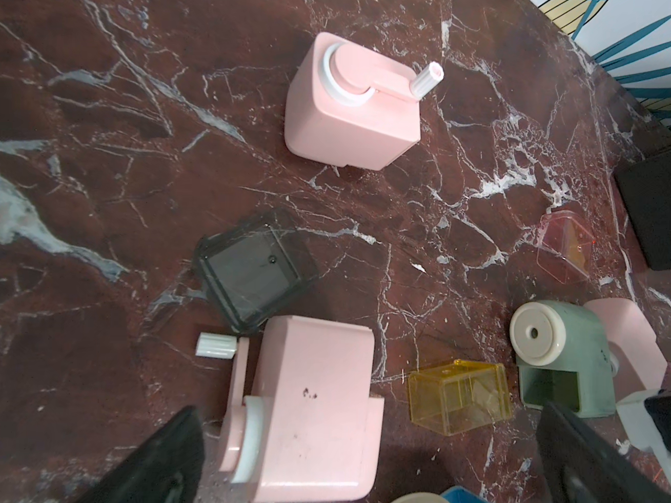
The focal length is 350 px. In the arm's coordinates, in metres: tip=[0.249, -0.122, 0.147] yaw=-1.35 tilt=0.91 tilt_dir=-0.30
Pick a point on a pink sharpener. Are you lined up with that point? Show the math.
Pink sharpener: at (307, 412)
Going straight down, the gripper lands at: (278, 381)
Gap right in the image ≈ 0.013 m
Gap up in the image ≈ -0.013 m
Image right, in the arm's axes = (cos(yaw), sin(yaw)) = (cos(-1.35), sin(-1.35)) = (0.219, -0.976)
Image up, in the arm's axes = (-sin(yaw), cos(yaw)) = (0.976, 0.219)
Move = gap right × image right + gap up × image up = 0.013 × (0.219, -0.976) + (-0.013) × (0.976, 0.219) = (-0.010, -0.016) m
Target = tip + move = (0.249, -0.122) + (-0.010, -0.016) = (0.239, -0.138) m
Distance to move = √((-0.010)² + (-0.016)²) = 0.019 m
Lined up (within 0.02 m)? 0.019 < 0.02, so yes
